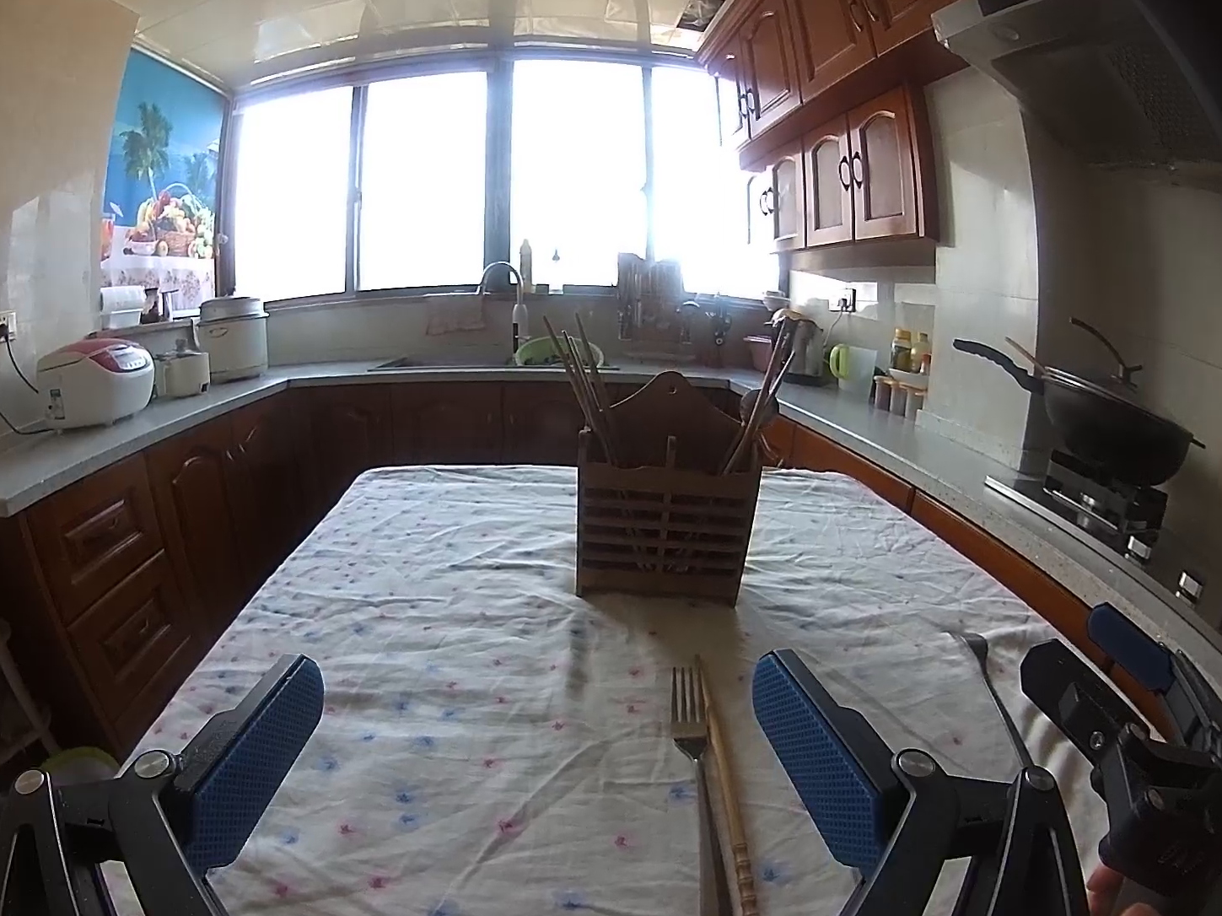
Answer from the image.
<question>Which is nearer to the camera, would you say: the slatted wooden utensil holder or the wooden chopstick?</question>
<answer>The wooden chopstick.</answer>
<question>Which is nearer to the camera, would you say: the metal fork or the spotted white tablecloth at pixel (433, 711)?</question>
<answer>The metal fork.</answer>
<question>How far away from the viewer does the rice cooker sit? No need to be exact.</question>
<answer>872 mm.</answer>
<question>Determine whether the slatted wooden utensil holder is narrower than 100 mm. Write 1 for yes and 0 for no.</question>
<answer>0</answer>
